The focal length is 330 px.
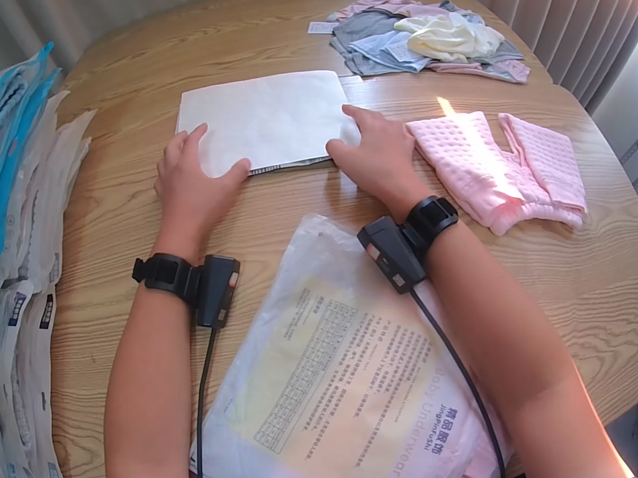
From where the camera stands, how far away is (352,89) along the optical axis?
0.47 metres

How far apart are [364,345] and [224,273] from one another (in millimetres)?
144

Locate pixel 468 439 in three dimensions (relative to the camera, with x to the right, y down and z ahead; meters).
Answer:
(0.136, 0.174, 0.226)

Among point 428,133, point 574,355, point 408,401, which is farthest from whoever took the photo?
point 428,133

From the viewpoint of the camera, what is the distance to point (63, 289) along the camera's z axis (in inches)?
13.26

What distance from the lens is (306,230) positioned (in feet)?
1.09

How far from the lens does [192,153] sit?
347 millimetres

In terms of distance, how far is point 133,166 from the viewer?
16.65 inches

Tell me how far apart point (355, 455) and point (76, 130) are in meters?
0.57

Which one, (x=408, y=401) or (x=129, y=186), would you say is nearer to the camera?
(x=408, y=401)

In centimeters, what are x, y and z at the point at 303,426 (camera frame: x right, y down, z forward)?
(-1.2, 15.8, 24.2)

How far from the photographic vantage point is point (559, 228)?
34.7 cm

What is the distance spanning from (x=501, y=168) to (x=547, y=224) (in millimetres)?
101

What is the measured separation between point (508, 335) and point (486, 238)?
15.0cm

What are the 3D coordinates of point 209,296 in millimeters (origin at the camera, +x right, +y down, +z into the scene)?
(-102, 52, 288)

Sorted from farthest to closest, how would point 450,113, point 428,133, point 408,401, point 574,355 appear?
point 450,113, point 428,133, point 574,355, point 408,401

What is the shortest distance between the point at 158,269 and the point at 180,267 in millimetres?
21

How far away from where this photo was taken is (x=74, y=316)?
320 millimetres

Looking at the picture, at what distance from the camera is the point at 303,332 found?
299 mm

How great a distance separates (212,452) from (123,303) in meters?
0.20

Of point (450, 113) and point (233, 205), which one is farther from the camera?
point (450, 113)

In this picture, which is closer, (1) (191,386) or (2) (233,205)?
(1) (191,386)

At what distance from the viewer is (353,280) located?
31.5cm
